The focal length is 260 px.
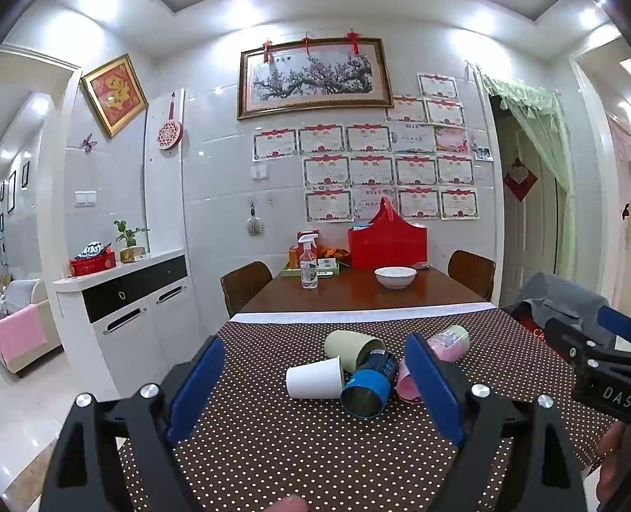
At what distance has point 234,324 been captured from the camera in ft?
2.283

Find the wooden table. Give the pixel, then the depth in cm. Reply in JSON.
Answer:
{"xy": [353, 294], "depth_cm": 90.5}

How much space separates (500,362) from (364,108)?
1488 millimetres

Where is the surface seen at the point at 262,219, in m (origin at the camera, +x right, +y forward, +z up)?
(-0.320, 1.537, 0.222)

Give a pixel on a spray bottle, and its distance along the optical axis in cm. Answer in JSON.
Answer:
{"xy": [308, 261], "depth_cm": 103.0}

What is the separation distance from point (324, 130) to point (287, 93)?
360mm

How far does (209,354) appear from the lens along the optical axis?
3.69 inches

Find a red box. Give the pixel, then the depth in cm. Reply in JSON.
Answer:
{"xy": [388, 247], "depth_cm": 129.9}

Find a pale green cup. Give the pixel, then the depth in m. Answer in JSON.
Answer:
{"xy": [353, 349], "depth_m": 0.415}

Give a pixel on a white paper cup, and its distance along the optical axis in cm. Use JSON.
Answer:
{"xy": [315, 379], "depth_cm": 36.0}

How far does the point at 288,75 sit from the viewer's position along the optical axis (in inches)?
53.32

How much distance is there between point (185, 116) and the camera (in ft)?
4.792

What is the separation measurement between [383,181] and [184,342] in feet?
5.268

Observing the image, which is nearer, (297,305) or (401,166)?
(297,305)

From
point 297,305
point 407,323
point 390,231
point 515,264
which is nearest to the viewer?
point 407,323

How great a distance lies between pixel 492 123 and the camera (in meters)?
1.273

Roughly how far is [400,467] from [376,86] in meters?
1.740

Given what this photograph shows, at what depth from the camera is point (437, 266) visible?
58.30 inches

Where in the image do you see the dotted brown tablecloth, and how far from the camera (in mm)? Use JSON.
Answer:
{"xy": [303, 449], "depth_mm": 268}

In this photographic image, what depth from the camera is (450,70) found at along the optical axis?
1.238 m

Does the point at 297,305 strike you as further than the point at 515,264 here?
No

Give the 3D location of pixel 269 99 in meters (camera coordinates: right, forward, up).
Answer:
(-0.284, 1.395, 0.999)

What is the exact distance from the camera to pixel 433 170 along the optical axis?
1.390 m
